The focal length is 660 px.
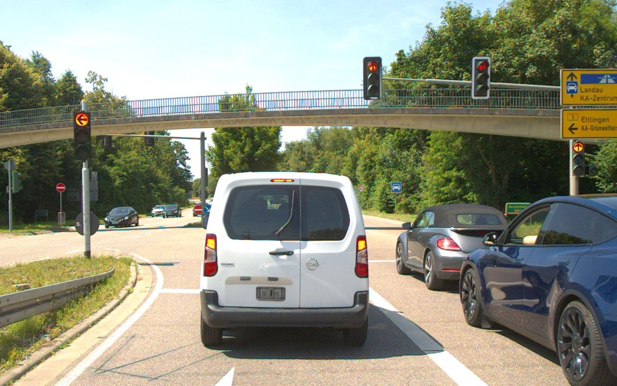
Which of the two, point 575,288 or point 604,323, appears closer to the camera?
point 604,323

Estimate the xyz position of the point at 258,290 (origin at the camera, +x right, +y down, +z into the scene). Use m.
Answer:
(-0.49, 0.93, 6.56)

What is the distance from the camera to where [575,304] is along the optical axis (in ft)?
18.9

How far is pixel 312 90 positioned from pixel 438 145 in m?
14.6

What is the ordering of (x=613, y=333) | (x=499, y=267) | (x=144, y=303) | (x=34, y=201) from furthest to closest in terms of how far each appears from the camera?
(x=34, y=201) → (x=144, y=303) → (x=499, y=267) → (x=613, y=333)

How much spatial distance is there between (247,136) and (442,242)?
123 feet

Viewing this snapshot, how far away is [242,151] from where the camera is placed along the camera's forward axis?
48.8 metres

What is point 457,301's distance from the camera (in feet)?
34.0

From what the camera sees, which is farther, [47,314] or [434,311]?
[434,311]

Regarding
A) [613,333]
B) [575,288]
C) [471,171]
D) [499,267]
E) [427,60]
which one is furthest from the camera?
[471,171]

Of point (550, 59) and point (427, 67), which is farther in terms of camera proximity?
point (427, 67)

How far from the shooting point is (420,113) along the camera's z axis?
35.5m

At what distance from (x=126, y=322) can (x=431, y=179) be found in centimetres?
4149

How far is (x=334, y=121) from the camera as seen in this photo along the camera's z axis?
122 feet

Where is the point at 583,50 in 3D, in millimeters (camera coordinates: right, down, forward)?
(15777, -7798, 38576)

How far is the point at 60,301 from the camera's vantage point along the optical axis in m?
8.28

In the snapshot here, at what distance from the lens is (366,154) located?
7165 centimetres

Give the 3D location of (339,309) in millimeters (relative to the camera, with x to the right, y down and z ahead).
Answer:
(307, 1105, 6560)

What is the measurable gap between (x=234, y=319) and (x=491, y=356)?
8.42ft

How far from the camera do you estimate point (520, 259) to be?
23.4 feet

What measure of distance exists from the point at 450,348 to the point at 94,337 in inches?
155

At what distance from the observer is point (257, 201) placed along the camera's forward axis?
327 inches

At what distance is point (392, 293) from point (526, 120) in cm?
2619
